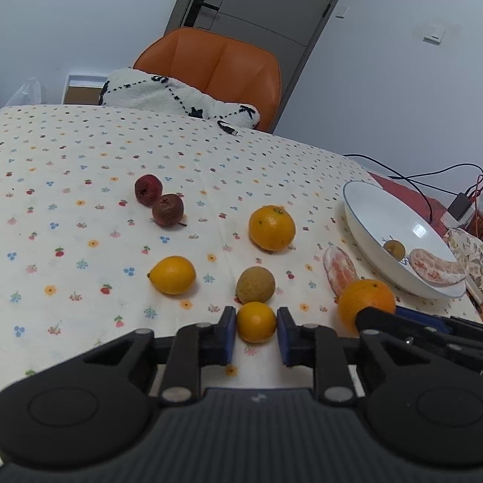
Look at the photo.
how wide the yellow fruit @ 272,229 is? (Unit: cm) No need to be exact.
4 centimetres.
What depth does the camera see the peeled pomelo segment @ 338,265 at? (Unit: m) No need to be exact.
0.23 metres.
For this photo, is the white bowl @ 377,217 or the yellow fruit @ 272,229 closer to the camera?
The yellow fruit.
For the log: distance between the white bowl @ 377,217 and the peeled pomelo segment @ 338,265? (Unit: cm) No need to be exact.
19 centimetres.
